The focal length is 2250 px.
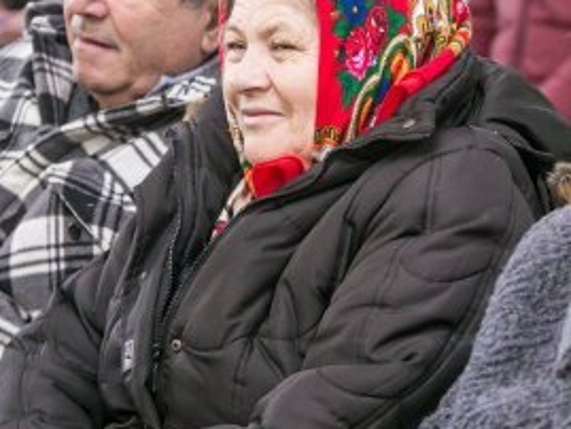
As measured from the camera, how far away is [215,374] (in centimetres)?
328

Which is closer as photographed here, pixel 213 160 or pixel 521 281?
pixel 521 281

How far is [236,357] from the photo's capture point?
10.7 ft

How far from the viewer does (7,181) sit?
412 cm

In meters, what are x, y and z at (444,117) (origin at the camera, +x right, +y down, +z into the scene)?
(0.24, -0.14, 3.38)

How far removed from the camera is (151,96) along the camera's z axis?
404cm

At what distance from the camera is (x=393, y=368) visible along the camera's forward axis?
3106 mm

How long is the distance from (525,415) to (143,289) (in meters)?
0.81

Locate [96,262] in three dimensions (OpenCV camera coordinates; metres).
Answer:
(-0.31, 0.08, 3.69)

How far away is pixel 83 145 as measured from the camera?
4091 mm

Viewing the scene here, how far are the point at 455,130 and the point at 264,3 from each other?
0.37 metres

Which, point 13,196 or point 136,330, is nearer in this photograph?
point 136,330

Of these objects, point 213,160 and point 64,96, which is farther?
point 64,96

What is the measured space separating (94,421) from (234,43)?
64cm

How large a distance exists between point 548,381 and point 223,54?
939 millimetres

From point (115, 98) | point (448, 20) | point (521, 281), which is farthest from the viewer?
point (115, 98)

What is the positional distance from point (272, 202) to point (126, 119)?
0.74 metres

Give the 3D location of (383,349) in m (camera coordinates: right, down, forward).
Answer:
(0.13, 0.19, 3.12)

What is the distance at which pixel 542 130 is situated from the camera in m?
3.39

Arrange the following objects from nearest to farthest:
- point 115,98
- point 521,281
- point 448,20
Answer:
point 521,281 < point 448,20 < point 115,98

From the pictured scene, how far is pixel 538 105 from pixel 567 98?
267 centimetres

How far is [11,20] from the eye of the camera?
6.99m

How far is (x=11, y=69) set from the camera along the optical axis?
14.4 feet
